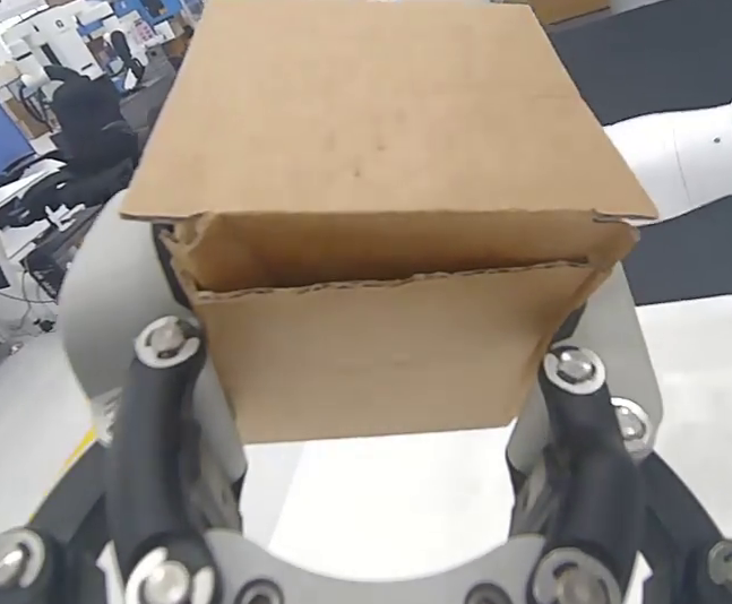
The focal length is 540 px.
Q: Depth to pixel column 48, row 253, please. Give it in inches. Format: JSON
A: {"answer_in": 109.1}
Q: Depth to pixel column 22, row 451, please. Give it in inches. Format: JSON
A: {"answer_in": 88.9}
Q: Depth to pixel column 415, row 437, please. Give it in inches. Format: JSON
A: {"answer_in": 28.4}
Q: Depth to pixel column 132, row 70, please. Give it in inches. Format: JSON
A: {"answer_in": 180.1}
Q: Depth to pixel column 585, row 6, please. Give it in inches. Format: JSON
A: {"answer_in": 39.4}
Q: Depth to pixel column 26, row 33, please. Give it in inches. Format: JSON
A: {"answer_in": 150.6}
